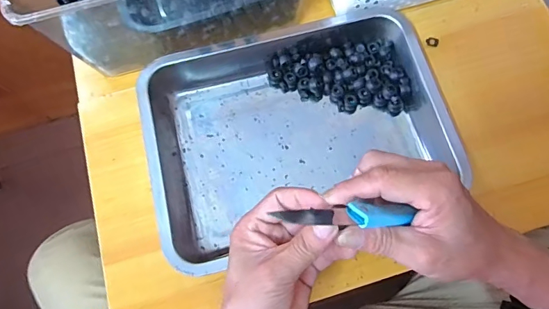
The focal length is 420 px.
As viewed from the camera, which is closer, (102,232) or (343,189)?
(343,189)

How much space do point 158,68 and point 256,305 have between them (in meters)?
0.291

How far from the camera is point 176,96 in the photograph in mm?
500

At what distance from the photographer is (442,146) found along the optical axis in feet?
1.396

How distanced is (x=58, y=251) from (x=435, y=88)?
477mm

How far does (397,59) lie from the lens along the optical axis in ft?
1.586

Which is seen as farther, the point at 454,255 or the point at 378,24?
the point at 378,24

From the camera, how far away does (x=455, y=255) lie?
27.1cm

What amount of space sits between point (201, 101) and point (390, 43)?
23.5 cm

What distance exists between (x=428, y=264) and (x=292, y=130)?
0.796 ft

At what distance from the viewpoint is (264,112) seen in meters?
0.488

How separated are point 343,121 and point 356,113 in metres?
0.020

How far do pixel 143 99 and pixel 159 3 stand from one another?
0.336 feet

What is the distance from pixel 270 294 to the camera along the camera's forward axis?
0.938 feet

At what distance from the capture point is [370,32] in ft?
1.659

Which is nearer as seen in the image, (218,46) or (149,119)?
(149,119)

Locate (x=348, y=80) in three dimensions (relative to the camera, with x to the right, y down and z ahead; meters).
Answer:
(0.087, -0.087, 0.481)

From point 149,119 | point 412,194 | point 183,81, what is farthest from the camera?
point 183,81

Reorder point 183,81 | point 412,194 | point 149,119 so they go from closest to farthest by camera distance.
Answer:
point 412,194 < point 149,119 < point 183,81

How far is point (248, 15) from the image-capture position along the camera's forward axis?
0.476m

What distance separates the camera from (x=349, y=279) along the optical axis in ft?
1.387

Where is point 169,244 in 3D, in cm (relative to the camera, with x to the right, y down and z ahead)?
(-9.9, 8.6, 40.2)

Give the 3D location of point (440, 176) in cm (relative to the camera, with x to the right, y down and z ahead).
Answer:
(11.1, 1.5, 26.8)
